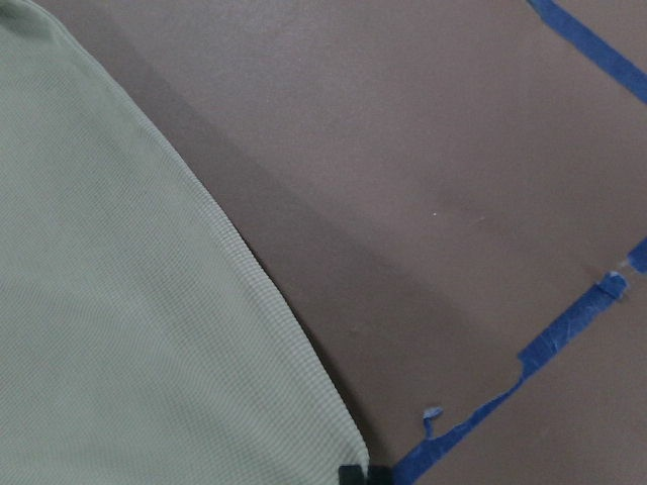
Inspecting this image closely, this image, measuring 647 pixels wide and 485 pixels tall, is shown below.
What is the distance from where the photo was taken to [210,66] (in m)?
0.245

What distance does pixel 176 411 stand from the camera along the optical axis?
21.6cm

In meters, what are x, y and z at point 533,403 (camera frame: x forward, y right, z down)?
(0.193, 0.086, 0.067)

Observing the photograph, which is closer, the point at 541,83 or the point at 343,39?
the point at 541,83

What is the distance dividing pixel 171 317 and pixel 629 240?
0.205 meters

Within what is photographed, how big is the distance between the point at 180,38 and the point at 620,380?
10.39 inches

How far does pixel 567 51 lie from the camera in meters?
0.208

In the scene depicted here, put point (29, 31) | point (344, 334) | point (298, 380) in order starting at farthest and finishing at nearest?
1. point (29, 31)
2. point (344, 334)
3. point (298, 380)

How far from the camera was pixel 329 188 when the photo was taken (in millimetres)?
223

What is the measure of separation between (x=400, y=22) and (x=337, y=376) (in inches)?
6.72

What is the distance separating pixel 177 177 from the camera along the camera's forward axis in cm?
23.4

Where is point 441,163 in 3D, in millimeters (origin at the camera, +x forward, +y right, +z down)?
(213, 53, -36)

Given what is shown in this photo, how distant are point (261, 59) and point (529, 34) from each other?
128mm

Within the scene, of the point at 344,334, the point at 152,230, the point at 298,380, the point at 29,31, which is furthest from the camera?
the point at 29,31

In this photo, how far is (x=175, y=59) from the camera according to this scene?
0.250 meters

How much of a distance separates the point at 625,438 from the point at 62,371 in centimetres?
25.8

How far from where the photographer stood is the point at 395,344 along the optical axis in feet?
0.680

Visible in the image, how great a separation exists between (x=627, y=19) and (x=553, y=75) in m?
0.039

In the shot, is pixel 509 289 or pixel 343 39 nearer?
pixel 509 289

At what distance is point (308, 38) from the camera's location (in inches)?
9.26

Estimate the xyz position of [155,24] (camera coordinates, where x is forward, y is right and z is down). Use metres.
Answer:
(0.255, -0.093, -0.118)

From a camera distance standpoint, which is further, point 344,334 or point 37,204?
point 37,204

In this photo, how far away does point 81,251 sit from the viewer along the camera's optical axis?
0.799 feet
